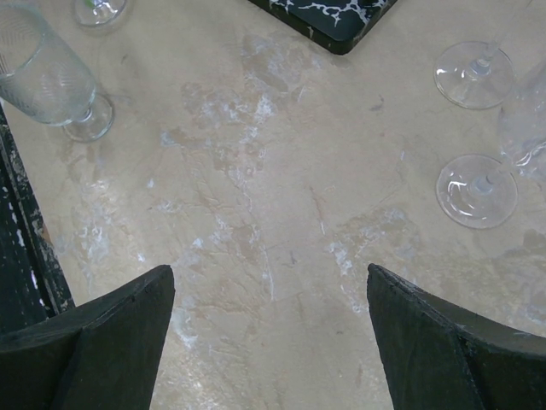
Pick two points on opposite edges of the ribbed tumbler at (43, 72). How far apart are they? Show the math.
Real size ≈ 6.3 cm
Edge pixels: (12, 104), (69, 47)
Apparent size = sqrt((69 - 12)^2 + (104 - 47)^2) = 81 px
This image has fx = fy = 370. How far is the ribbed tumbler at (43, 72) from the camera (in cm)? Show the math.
Distance from the camera = focal length * real size / apparent size = 370 * 6.3 / 81 = 28.8 cm
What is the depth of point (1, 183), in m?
0.37
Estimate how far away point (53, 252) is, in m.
0.35
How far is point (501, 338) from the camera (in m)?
0.07
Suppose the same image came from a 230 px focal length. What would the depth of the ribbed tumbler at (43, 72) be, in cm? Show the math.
Distance from the camera = focal length * real size / apparent size = 230 * 6.3 / 81 = 17.9 cm
